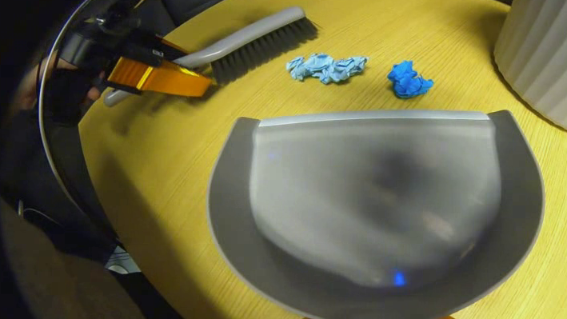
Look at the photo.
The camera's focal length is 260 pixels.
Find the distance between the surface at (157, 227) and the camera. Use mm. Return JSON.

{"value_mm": 249}

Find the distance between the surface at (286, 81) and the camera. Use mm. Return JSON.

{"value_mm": 280}

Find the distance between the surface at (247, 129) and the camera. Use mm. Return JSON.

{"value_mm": 200}

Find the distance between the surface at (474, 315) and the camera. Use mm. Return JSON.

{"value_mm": 116}

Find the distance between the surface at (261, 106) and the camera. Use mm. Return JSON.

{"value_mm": 272}

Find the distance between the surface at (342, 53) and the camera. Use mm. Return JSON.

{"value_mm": 279}

